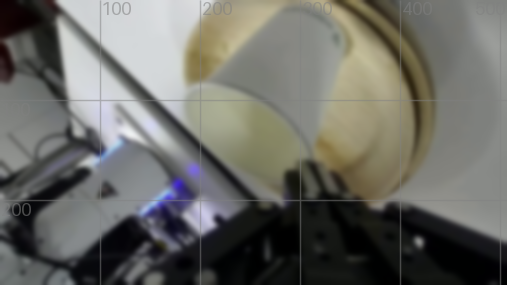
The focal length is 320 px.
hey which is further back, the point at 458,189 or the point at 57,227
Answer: the point at 57,227
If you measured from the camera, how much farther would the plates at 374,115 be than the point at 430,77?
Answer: 5.3 cm
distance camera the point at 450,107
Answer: 26.8 cm
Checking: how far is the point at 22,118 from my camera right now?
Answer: 264.5 cm
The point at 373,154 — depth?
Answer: 31.2 cm
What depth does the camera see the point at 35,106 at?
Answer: 269.1 cm
